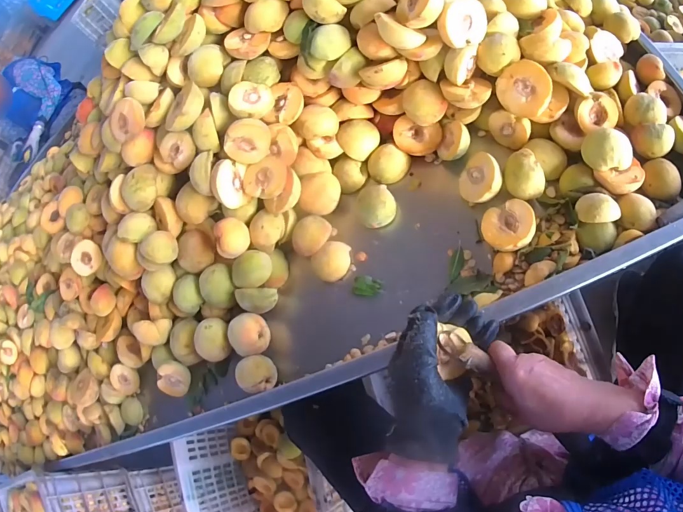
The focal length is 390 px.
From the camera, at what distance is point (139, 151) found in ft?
1.705

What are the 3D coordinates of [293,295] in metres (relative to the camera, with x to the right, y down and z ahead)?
(-0.072, 0.056, 0.573)

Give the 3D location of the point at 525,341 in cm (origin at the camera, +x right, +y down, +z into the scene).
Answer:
(29.4, 14.0, 57.0)

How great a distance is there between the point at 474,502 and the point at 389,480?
99 millimetres

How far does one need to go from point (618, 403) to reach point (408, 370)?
182 mm

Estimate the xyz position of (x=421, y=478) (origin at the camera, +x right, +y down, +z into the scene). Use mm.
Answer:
(61, 194, 297)

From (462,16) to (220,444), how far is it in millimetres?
963

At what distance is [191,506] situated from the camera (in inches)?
26.34

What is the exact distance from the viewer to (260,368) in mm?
482

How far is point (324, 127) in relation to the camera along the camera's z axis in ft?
1.687

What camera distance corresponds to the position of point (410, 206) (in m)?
0.526

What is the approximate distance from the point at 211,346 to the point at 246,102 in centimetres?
32.5

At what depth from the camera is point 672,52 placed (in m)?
0.547

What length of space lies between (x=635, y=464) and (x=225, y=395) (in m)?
0.528

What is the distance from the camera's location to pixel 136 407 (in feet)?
2.004

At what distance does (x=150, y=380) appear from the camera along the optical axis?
2.073ft

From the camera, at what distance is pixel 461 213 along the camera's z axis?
488 millimetres
